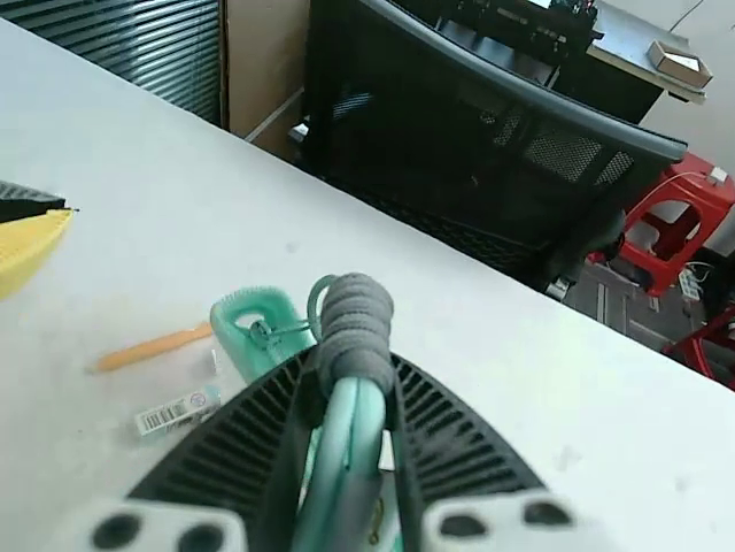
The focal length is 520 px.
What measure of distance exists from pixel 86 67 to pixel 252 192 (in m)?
0.255

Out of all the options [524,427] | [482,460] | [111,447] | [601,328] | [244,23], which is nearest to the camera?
[482,460]

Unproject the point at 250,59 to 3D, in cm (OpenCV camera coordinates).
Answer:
(-27.6, -46.8, 112.1)

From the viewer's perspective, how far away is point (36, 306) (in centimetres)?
38.2

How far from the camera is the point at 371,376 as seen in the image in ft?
0.386

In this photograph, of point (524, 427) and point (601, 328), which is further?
point (601, 328)

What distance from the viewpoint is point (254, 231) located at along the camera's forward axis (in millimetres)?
502

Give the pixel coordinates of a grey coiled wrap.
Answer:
(354, 316)

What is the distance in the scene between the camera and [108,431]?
1.119 ft

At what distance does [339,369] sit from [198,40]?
1.202m

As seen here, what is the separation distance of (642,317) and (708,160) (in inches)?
24.09

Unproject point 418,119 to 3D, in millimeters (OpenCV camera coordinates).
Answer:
(48, -190, 625)

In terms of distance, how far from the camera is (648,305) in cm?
188.1

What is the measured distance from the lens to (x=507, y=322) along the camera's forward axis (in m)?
0.530

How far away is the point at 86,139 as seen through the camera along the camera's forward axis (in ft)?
1.686

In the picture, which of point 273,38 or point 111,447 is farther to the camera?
point 273,38

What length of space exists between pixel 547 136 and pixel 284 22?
0.872 metres

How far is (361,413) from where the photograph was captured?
0.111 meters
